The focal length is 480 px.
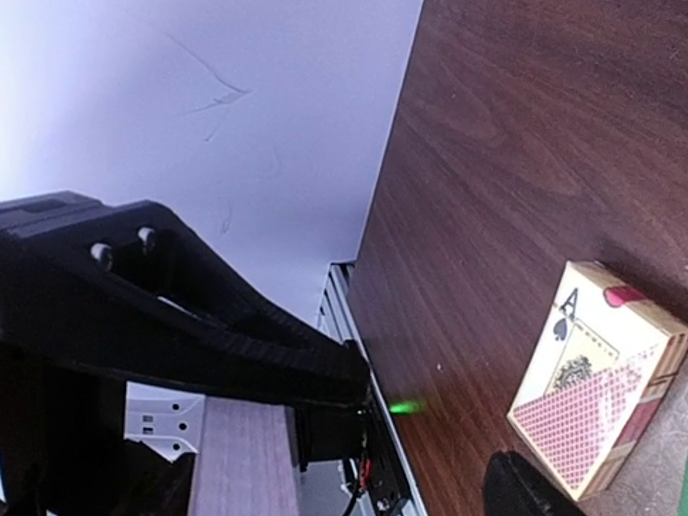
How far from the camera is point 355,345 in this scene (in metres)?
0.520

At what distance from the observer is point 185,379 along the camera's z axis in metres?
0.087

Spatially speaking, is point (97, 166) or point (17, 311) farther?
point (97, 166)

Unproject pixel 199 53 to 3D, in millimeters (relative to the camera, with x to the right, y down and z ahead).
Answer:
(-142, -197, 424)

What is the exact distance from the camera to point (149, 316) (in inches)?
3.28

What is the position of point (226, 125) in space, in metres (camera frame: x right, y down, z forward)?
(-0.123, -0.137, 0.477)

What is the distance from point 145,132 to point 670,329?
48.1 cm

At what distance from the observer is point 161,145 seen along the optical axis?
0.475 m

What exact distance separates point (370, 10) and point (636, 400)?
1.308 ft

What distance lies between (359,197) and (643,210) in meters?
0.396

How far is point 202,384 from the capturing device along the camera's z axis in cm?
8.8

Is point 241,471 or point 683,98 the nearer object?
point 241,471

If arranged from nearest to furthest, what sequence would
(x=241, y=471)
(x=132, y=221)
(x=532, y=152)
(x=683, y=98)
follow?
1. (x=241, y=471)
2. (x=132, y=221)
3. (x=683, y=98)
4. (x=532, y=152)

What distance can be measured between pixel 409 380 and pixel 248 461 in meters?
0.338

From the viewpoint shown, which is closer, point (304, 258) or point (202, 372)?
point (202, 372)

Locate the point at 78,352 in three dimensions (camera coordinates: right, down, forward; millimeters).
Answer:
(-50, 18, 80)

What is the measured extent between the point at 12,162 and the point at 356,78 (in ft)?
1.294

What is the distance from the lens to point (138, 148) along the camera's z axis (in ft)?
1.545

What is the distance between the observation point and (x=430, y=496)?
346mm

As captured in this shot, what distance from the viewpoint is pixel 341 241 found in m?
0.597

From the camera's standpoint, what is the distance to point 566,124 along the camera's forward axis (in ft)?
0.740

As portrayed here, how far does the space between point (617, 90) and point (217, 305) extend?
0.642ft

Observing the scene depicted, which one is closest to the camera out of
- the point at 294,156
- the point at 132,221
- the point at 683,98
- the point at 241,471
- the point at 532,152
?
the point at 241,471
